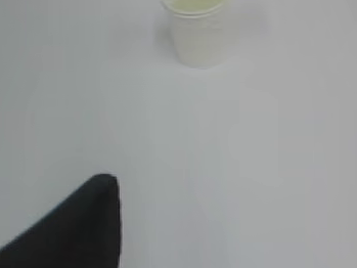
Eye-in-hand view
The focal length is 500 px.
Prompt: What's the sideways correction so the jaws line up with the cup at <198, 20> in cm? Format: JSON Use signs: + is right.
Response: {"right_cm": -4.6}

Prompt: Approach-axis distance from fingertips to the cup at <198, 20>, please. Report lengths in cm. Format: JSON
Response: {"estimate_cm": 38.1}

